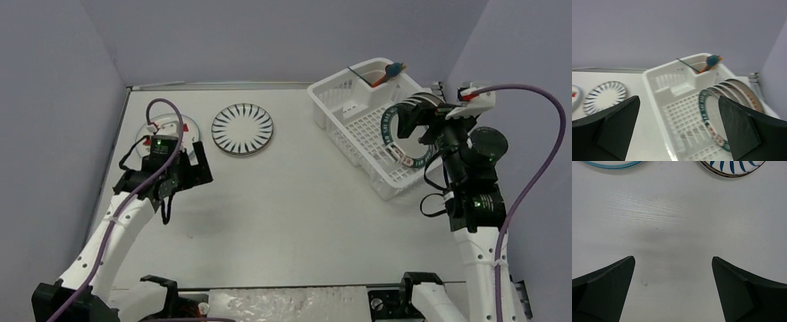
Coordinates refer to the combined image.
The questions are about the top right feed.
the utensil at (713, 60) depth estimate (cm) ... 50.8
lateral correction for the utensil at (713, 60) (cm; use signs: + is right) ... +13.2
